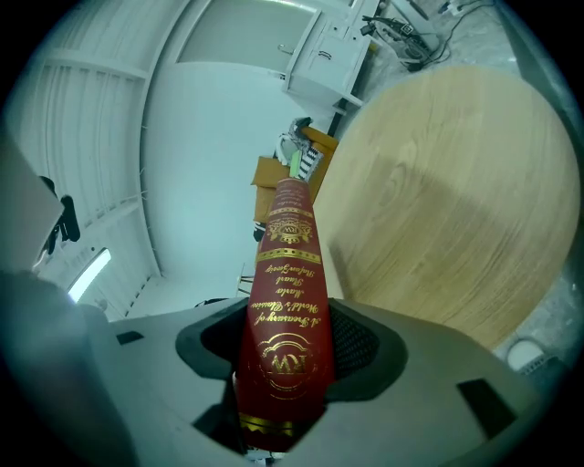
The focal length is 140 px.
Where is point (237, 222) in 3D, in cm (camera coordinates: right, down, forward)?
(-82.9, -14.1, 209.4)

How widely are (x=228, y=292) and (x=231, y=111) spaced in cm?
348.0

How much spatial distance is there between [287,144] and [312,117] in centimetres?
61.6

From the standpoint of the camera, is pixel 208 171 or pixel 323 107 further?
pixel 208 171

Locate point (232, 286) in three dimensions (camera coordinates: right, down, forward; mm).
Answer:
(-1333, 1288, 2904)

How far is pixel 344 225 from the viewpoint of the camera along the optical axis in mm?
274

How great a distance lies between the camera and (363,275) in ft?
0.61

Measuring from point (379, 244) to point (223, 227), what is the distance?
7.549 ft

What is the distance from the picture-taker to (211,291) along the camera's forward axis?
2909 millimetres

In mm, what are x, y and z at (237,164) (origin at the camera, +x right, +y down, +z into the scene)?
(-696, -882, 1661)

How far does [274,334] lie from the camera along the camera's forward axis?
0.07 m

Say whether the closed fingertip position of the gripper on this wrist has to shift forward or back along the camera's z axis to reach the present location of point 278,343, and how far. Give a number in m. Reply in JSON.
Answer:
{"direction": "back", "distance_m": 0.044}

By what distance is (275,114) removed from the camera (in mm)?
1370

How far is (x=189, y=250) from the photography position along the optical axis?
231.4cm

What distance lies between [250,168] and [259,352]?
6.362 ft

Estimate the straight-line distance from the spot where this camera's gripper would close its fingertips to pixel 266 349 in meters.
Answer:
0.05

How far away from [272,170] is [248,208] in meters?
0.72

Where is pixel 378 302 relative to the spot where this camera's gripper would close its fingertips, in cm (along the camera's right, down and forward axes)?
(12.0, 3.9, 4.1)

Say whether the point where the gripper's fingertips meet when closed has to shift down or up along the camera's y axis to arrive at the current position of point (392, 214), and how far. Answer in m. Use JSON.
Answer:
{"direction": "up", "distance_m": 0.075}

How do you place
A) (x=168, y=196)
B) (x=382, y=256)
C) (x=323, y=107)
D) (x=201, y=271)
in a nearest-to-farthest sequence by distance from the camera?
(x=382, y=256) < (x=323, y=107) < (x=168, y=196) < (x=201, y=271)

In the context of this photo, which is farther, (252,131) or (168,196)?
(168,196)

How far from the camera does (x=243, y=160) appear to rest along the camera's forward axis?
5.369 feet

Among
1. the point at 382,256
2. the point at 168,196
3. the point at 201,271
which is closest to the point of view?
the point at 382,256

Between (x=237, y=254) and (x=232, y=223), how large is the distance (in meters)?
0.62

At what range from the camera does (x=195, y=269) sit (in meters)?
2.59

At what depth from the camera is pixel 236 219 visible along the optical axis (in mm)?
2069

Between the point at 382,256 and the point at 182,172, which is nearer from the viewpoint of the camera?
the point at 382,256
